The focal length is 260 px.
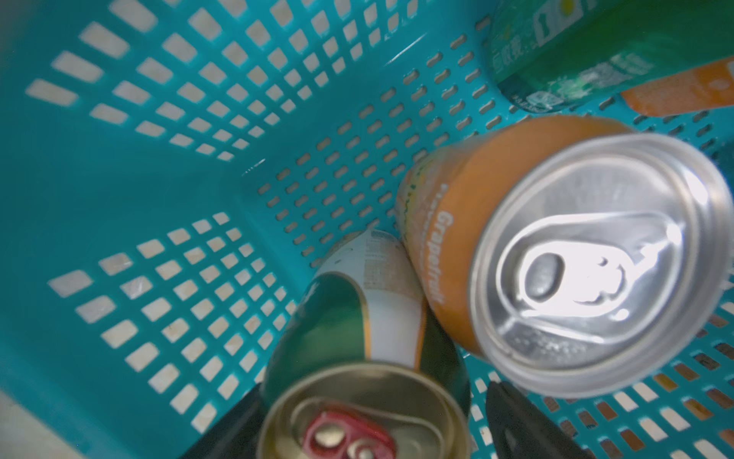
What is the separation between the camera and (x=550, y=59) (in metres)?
0.102

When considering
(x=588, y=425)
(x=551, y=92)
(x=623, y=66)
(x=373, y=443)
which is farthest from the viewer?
(x=588, y=425)

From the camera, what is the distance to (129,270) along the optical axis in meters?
0.098

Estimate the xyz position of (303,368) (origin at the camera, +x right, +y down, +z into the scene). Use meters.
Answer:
(-0.018, 0.030, 0.066)

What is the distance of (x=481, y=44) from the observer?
13.6 centimetres

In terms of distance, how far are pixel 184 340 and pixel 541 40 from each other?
0.599 feet

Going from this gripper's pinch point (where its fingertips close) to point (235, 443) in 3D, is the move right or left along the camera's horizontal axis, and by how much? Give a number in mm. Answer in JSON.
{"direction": "left", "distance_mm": 36}

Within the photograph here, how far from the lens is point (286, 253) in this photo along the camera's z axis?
0.164 metres

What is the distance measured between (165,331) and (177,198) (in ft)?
0.183

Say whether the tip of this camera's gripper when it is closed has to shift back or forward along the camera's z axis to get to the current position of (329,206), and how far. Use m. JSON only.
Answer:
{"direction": "forward", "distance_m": 0.063}

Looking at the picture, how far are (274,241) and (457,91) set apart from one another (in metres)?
0.136

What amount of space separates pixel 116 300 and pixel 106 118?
0.058 m

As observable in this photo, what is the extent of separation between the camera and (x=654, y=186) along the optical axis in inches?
2.07

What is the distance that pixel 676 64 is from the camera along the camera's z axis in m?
0.074

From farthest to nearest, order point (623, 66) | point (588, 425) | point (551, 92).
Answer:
point (588, 425) > point (551, 92) > point (623, 66)

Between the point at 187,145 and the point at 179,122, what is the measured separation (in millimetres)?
13

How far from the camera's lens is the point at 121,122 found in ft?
0.268

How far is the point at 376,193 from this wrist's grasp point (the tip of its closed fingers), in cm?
9.8

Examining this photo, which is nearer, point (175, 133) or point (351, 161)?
point (175, 133)

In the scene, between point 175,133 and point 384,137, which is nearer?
point 175,133

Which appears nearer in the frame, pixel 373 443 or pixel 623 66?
pixel 373 443

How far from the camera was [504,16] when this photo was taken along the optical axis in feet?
0.391

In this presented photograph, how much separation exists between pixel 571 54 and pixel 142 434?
0.192m

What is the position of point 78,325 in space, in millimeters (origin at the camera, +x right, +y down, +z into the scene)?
(-94, 25, 81)

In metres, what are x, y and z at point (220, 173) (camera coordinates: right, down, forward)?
(-0.082, -0.034, 0.135)

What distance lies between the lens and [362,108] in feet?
0.473

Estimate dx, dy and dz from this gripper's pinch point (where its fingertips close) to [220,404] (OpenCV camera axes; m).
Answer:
(-0.065, 0.013, 0.011)
